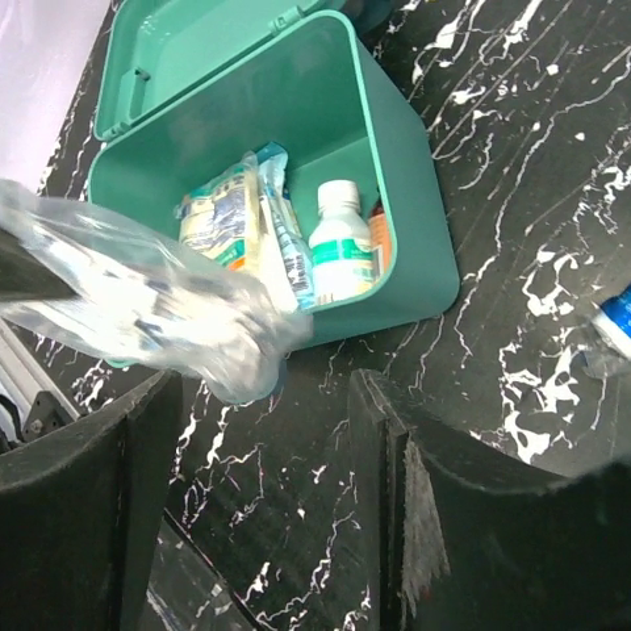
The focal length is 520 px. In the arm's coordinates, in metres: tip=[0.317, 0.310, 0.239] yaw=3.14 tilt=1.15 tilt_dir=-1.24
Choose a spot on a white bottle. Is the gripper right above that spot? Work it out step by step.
White bottle: pixel (339, 242)
Spot straight below the gripper: (475, 391)
Offset right in the picture ≈ -0.067 m
Offset up in the picture ≈ 0.097 m
Picture right, in the arm's axes = (cos(yaw), sin(yaw)) = (cos(3.14), sin(3.14)) = (-1.000, 0.002)
Picture up, in the arm's axes = (-sin(yaw), cos(yaw)) = (-0.002, -1.000)
Move = offset right × picture right + offset up × picture up = -0.067 × (-1.000, 0.002) + 0.097 × (-0.002, -1.000) = (0.067, -0.097) m
New position = tip + move = (0.317, 0.310) + (0.067, -0.097) = (0.384, 0.213) m
Length of the move = √(0.067² + (-0.097)²) = 0.118 m
Lined up (within 0.02 m)? 0.118 ≥ 0.02, so no
